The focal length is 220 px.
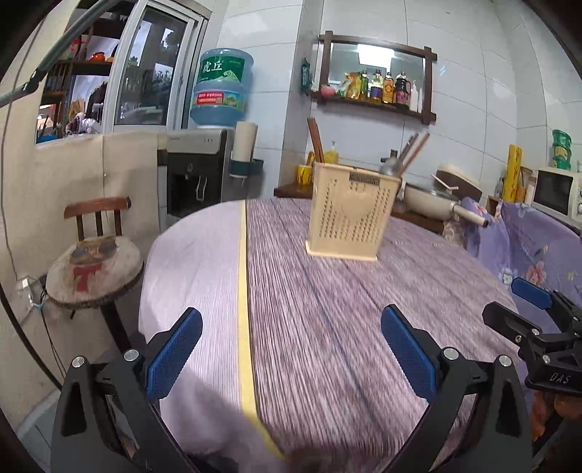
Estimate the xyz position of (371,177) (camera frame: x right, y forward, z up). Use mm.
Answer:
(126, 326, 106)

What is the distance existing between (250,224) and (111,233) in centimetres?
57.7

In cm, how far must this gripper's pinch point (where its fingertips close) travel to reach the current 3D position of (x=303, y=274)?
19.2

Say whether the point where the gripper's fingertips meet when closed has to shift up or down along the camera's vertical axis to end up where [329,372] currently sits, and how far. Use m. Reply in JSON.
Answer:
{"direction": "down", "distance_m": 0.075}

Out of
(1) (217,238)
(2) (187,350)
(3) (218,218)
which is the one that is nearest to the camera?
(2) (187,350)

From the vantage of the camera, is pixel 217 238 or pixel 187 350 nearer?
pixel 187 350

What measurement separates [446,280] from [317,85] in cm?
133.5

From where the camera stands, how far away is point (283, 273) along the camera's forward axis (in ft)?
1.040

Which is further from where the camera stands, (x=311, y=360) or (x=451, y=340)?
(x=451, y=340)

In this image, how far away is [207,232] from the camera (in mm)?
418

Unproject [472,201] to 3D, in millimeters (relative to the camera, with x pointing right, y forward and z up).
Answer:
(836, 767, 198)

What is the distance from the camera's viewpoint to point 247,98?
0.937 metres

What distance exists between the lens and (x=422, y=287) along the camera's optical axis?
0.320m

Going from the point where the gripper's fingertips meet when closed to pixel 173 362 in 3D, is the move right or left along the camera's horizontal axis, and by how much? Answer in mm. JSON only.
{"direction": "left", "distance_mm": 49}

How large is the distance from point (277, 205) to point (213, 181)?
0.357m

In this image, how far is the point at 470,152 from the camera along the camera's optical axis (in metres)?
0.987

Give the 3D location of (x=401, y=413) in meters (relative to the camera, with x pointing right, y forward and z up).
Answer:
(0.088, 0.125, -0.136)

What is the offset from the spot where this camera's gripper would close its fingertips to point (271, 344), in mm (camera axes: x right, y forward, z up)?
(-18, 63, -58)

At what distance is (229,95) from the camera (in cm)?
77.4

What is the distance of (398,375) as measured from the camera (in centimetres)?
16.4

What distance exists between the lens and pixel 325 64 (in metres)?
1.065

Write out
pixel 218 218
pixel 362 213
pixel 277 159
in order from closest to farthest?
1. pixel 362 213
2. pixel 218 218
3. pixel 277 159

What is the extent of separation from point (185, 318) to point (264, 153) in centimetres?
104.7

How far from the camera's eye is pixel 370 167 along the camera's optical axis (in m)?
1.246

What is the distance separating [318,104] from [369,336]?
1.396 metres

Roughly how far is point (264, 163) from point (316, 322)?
95.4cm

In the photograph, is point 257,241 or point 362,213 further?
point 257,241
